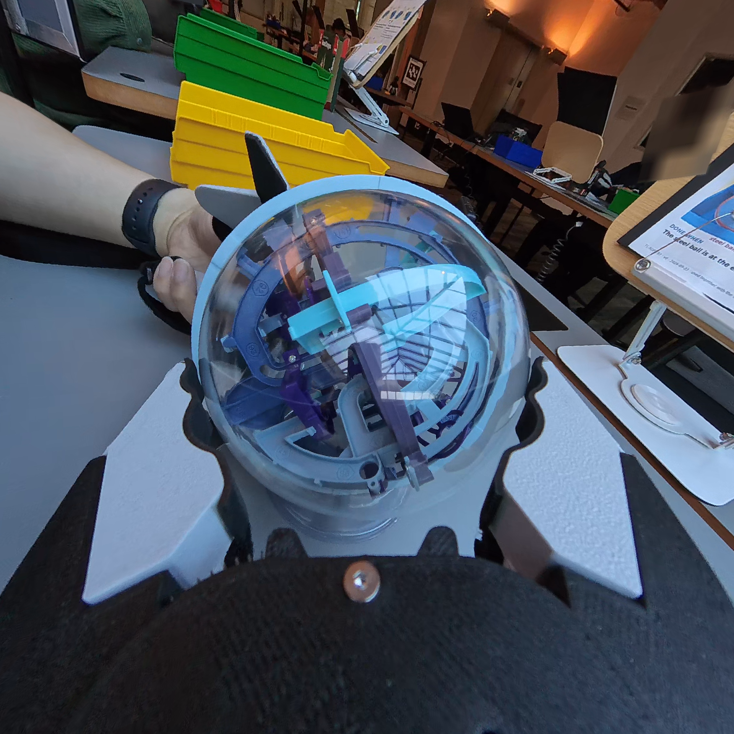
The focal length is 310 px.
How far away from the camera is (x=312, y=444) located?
12.1 centimetres

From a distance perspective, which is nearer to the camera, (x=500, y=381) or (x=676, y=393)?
(x=500, y=381)

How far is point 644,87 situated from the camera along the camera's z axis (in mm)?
3552

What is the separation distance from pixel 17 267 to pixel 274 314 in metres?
0.307

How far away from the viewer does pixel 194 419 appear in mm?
93

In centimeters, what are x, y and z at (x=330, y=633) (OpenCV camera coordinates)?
(-0.5, 3.9, 4.5)

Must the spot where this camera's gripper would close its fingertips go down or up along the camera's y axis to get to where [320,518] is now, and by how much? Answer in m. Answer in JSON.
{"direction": "down", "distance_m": 0.109}

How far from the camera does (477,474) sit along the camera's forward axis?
25.4cm

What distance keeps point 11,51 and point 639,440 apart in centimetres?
104.9

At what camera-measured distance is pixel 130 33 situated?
676 millimetres

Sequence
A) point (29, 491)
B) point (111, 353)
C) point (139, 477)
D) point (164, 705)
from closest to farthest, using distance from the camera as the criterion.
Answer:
point (164, 705) → point (139, 477) → point (29, 491) → point (111, 353)

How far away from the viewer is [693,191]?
31.5cm

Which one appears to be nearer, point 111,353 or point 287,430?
point 287,430

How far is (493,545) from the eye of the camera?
21.1 cm

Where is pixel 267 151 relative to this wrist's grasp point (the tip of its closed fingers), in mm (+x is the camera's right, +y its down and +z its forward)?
(-40, -77, -24)

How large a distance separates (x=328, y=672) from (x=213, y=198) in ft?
0.679

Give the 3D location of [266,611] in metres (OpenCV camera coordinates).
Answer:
(-0.015, 0.037, 0.047)

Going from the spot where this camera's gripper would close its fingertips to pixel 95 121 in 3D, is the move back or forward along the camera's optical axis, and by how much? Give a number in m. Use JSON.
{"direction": "forward", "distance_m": 0.432}

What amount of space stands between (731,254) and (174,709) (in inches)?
18.16

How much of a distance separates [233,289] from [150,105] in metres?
0.665

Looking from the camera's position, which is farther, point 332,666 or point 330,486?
point 330,486

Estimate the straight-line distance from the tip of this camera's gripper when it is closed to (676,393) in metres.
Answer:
1.251

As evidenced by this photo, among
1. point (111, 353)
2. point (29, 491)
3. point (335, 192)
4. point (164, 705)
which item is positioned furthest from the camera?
point (111, 353)

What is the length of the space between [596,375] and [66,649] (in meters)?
0.512

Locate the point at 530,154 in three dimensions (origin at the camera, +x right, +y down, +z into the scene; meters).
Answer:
(1.105, -1.440, 2.088)

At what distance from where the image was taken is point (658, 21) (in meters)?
3.389

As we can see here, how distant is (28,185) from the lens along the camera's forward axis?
24.4cm
